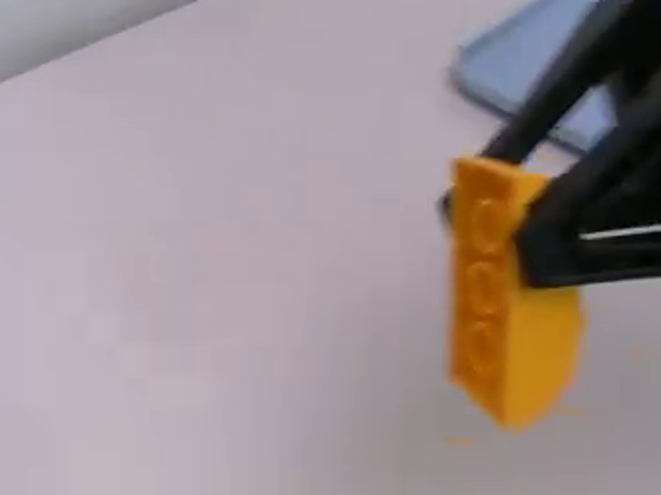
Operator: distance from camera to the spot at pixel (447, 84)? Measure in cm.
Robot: I'd estimate 52.8cm.
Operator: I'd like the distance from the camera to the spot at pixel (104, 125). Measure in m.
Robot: That's 0.426m.
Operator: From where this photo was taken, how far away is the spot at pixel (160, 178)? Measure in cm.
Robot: I'd say 40.1cm.
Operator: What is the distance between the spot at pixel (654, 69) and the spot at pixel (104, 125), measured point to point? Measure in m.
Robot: Somewhere around 0.303m.
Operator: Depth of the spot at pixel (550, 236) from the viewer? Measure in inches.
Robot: Somewhere near 6.7in.
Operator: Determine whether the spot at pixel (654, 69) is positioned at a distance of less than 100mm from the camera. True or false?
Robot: false
